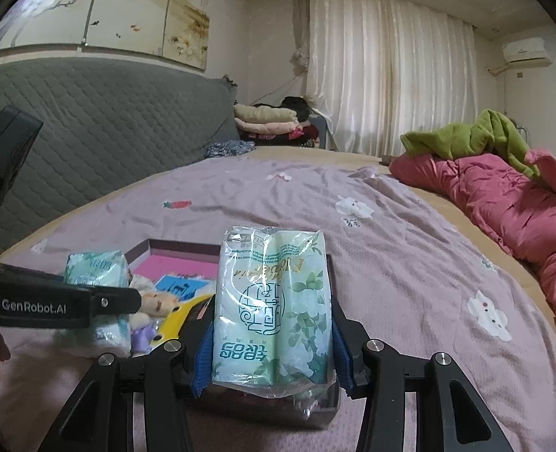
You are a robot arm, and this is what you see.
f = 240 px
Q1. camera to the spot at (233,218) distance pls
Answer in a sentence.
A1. The estimated depth of the spot at (233,218) from the camera is 48.4 centimeters.

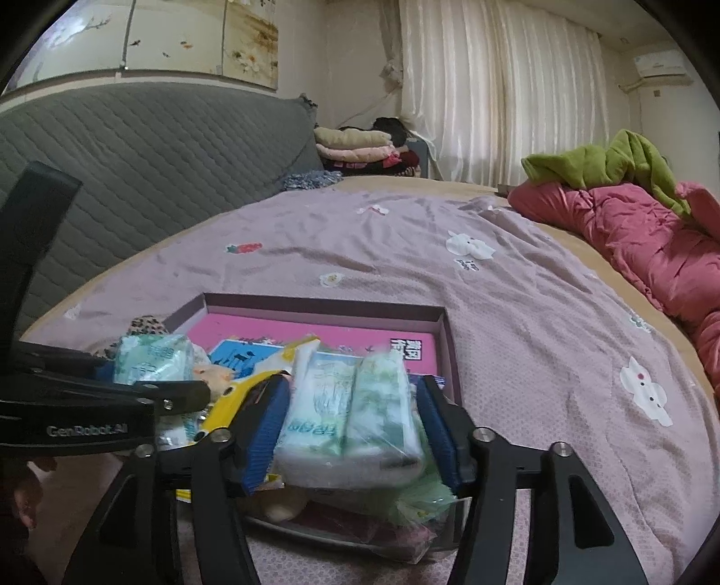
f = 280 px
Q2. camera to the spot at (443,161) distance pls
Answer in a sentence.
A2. The estimated depth of the spot at (443,161) from the camera is 230.2 centimeters.

